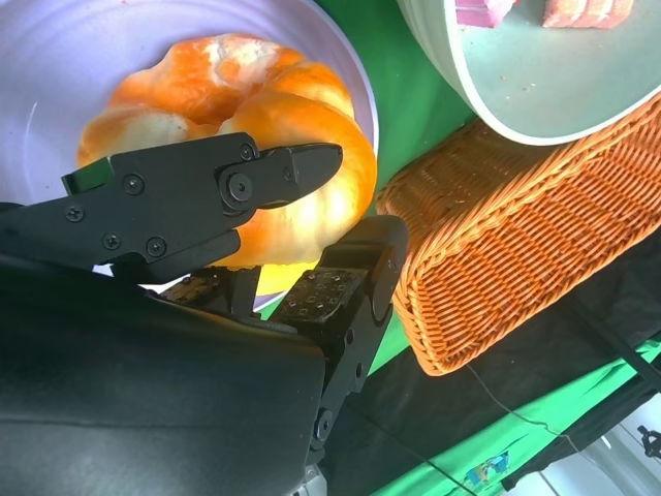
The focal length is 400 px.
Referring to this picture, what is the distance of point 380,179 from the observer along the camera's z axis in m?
0.263

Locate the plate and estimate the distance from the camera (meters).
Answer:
(51, 62), 0.149 meters

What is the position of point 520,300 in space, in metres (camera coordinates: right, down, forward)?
(0.157, 0.046, 0.342)

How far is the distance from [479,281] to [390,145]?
165 mm

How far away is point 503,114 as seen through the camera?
18.2cm

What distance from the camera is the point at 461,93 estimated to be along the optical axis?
146mm

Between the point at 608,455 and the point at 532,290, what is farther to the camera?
the point at 608,455

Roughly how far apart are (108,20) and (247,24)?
52 millimetres

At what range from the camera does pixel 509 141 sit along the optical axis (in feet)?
0.759

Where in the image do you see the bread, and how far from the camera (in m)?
(207,83), 0.159 m

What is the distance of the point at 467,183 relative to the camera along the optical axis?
0.229 meters

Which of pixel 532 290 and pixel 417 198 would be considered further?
pixel 532 290

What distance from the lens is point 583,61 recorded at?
0.661ft

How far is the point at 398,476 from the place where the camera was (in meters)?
0.714

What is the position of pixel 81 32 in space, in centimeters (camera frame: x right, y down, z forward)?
(-9.4, -7.9, 14.7)

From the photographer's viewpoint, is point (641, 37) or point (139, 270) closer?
point (139, 270)

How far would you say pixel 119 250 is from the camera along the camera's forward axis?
9.0cm

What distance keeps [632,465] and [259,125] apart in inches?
62.20

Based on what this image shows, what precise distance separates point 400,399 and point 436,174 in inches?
24.59
